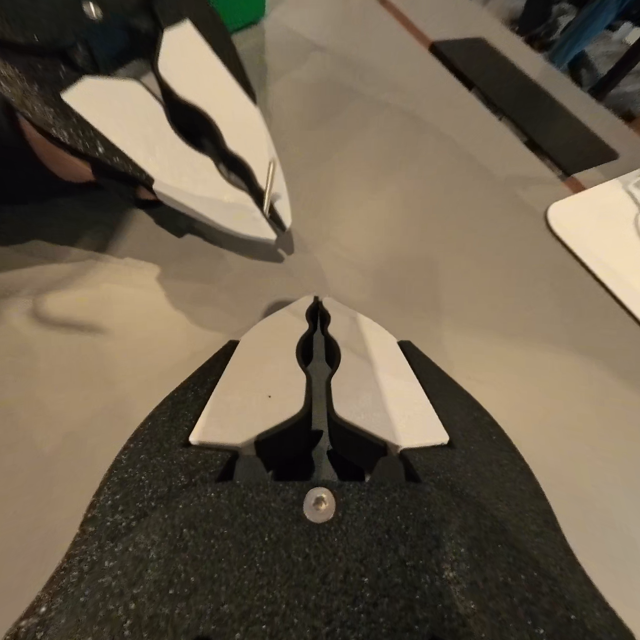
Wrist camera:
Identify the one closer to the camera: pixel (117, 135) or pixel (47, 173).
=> Pixel (117, 135).
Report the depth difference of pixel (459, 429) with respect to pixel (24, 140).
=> -7.2 cm.
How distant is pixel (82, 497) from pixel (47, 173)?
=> 17.6 cm.
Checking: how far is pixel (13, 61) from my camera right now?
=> 9.7 cm.
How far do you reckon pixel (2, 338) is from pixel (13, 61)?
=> 13.0 cm.
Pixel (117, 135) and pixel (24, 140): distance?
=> 7.8 cm.
